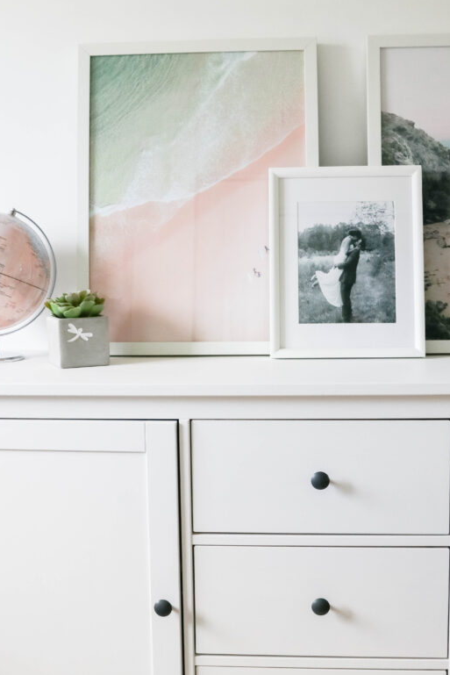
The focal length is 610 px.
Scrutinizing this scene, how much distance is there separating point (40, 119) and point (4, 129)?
0.30ft

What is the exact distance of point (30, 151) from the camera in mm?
1481

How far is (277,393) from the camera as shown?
1.07 m

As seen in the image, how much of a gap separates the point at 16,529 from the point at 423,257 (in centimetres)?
101

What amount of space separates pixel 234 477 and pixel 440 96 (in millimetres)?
974

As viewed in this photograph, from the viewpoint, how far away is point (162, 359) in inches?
55.3

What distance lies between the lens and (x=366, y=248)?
4.46 ft

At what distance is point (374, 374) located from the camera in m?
1.15

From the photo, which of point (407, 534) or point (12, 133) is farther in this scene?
point (12, 133)

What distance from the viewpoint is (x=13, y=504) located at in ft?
3.82

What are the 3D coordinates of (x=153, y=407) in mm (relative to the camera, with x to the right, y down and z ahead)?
(-130, 127, 1112)

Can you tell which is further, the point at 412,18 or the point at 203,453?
the point at 412,18

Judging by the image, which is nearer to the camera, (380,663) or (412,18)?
(380,663)

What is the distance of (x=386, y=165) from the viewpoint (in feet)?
4.50

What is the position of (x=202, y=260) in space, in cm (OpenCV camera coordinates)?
(-5, -18, 143)

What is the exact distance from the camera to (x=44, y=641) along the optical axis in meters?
1.18

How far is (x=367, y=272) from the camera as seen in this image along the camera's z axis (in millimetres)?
1361

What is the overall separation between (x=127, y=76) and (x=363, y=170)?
1.96ft

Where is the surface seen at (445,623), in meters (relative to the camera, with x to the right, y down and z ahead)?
(0.40, 0.52, 1.11)

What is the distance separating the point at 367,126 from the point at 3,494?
3.64 feet

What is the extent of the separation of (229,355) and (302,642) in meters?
0.61
